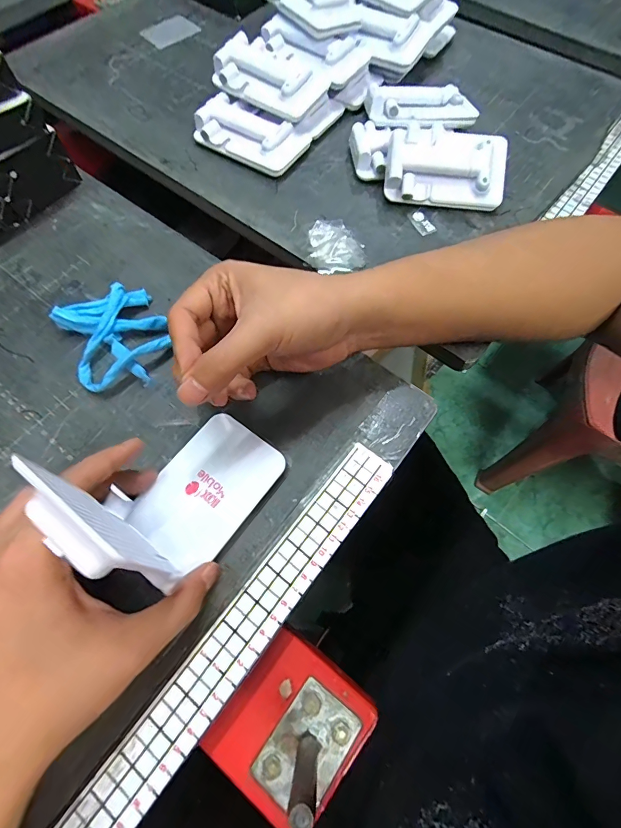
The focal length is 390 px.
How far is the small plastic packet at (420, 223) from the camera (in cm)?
36.8
